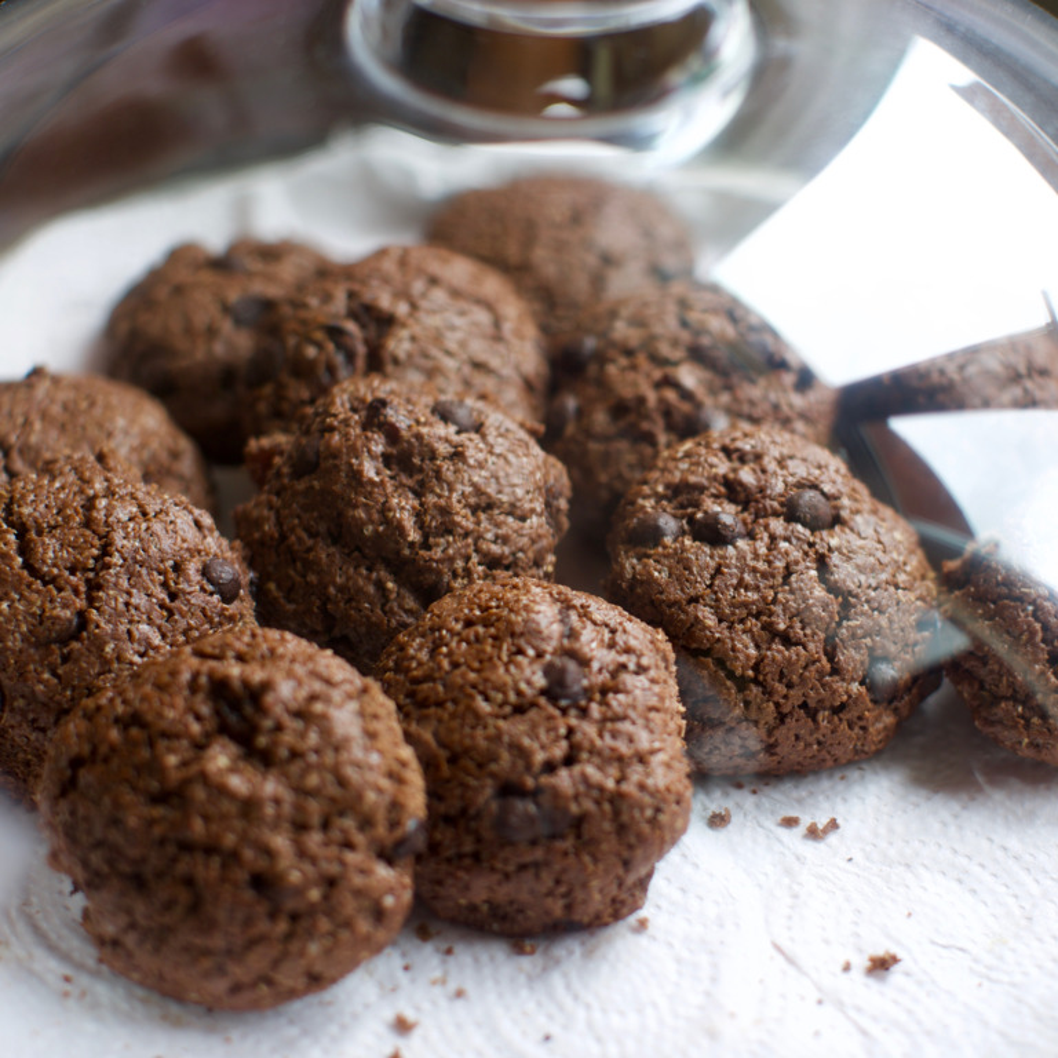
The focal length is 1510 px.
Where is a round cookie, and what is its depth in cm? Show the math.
Location: (237, 818)
Edge pixels: (47, 763), (411, 871)
Size in the image = sqrt((411 - 47)^2 + (871 - 763)^2) = 380 px
Real size ≈ 4.6 cm
Distance = focal length * real size / size in the image = 1510 * 4.6 / 380 = 18.3 cm
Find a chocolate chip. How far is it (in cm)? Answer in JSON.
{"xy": [528, 817], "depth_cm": 19.2}
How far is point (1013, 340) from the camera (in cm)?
24.6
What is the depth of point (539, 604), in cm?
20.9
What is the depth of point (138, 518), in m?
0.221
